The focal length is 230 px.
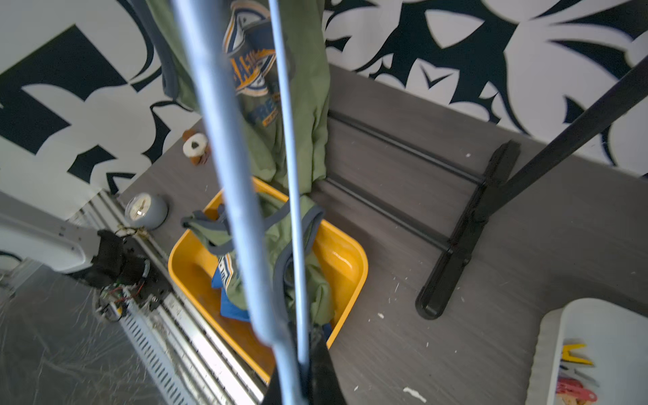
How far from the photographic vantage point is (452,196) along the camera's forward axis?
0.479m

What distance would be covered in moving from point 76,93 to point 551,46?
0.997 meters

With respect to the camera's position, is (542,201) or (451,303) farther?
(542,201)

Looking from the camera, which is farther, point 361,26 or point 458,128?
point 361,26

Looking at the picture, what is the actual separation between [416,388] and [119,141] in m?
0.892

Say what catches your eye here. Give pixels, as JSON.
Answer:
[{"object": "white bin", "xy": [595, 351]}]

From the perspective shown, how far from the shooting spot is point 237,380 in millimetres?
410

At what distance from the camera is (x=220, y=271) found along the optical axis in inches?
16.50

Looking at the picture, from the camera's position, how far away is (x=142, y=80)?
0.625 m

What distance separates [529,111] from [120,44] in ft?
3.162

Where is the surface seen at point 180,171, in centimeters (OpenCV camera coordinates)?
(-37.7, -8.7, 65.1)

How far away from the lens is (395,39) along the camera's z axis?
0.567m

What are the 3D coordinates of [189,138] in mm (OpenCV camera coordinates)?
(-348, -175, 646)

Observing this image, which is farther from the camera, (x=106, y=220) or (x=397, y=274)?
(x=106, y=220)

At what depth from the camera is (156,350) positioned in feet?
1.485

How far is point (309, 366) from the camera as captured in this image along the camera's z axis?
0.238 feet

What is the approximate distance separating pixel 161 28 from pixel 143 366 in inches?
21.57

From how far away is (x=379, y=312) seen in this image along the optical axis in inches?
16.26
